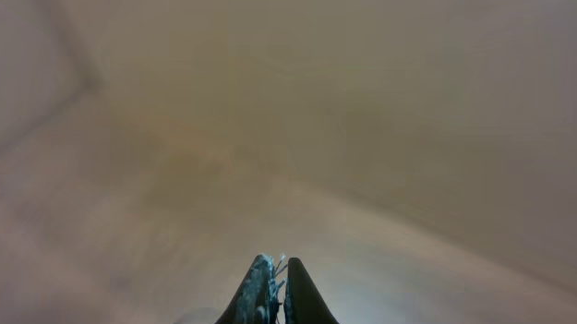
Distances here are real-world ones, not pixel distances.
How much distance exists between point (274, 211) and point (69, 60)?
0.700 m

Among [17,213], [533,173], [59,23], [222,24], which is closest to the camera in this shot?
[533,173]

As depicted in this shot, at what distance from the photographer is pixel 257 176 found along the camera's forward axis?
656mm

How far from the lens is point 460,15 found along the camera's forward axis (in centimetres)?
32.4

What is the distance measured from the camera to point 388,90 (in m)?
0.434

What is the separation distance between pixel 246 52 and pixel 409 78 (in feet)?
0.880

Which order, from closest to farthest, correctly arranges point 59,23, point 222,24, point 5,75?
point 222,24 → point 5,75 → point 59,23

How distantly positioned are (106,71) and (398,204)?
823 mm

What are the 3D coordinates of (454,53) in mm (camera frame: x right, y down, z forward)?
(197, -129, 355)

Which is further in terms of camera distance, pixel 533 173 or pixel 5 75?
pixel 5 75

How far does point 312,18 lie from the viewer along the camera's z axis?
40.9 cm

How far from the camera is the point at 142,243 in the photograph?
1.856 ft

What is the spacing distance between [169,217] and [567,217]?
670 millimetres

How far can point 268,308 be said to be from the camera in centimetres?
6.3

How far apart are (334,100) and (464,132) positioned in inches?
7.76

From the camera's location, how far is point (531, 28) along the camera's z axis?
30.3 centimetres

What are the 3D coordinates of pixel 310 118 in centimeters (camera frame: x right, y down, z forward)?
(4.1, -8.0, 55.4)

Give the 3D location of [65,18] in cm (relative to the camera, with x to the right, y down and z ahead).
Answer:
(-56.0, -36.1, 73.6)

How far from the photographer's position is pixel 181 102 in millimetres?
734

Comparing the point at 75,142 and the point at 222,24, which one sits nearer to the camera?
the point at 222,24

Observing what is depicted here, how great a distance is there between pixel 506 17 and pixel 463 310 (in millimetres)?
444

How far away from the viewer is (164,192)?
2.075 ft

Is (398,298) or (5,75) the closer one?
(398,298)
